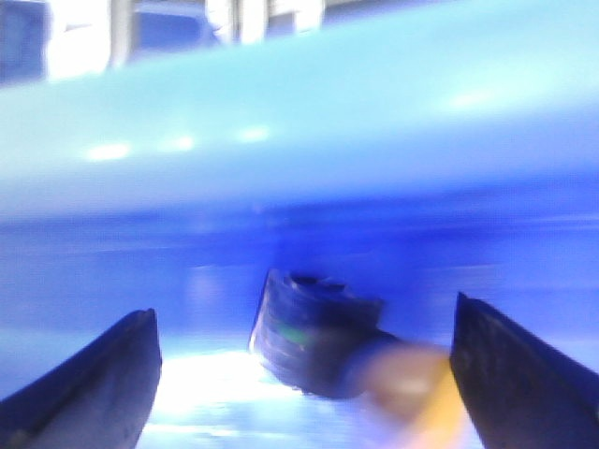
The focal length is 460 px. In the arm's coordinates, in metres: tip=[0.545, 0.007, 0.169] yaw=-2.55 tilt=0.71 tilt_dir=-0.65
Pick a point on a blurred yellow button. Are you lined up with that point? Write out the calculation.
Blurred yellow button: pixel (438, 412)
Going straight down, the gripper lands at: (347, 345)
Offset right in the image ≈ 0.028 m
Offset up in the image ≈ -0.021 m
Image right, in the arm's axes = (cos(yaw), sin(yaw)) = (cos(-2.55), sin(-2.55)) = (-0.830, -0.558)
Image up, in the arm's axes = (-sin(yaw), cos(yaw)) = (0.558, -0.830)
Move = offset right * image right + offset up * image up = 0.028 * (-0.830, -0.558) + (-0.021) * (0.558, -0.830) = (-0.035, 0.002) m
New position = tip + move = (0.545, 0.007) + (-0.035, 0.002) = (0.510, 0.009) m
Length of the move = sqrt((-0.035)^2 + 0.002^2) = 0.035 m
Lined up (within 0.02 m)? 0.035 >= 0.02, so no
